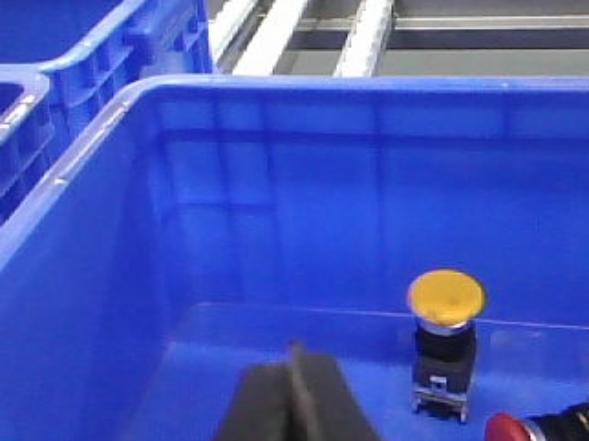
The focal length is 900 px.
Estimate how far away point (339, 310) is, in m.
0.569
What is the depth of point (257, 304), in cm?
58.0
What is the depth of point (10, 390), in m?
0.374
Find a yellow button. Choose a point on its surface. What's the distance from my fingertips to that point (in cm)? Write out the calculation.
Where the fingertips would meet: pixel (295, 427), depth ≈ 11.7 cm
Yellow button: pixel (447, 297), depth ≈ 46.1 cm
Ahead = object depth − fingertip depth = 46.1 − 11.7 = 34.4 cm
Right of the fingertips ≈ 8.6 cm
Down from the fingertips ≈ 2.8 cm
Total distance = √(ahead² + right² + down²) = √(34.4² + 8.6² + 2.8²) = 35.6 cm
